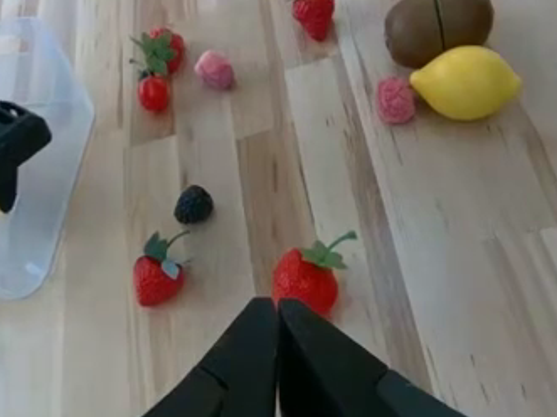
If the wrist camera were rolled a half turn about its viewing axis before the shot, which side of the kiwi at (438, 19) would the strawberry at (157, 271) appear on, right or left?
right
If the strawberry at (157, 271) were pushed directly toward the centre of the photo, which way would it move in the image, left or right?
right
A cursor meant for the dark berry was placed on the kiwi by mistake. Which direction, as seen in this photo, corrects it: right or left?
left
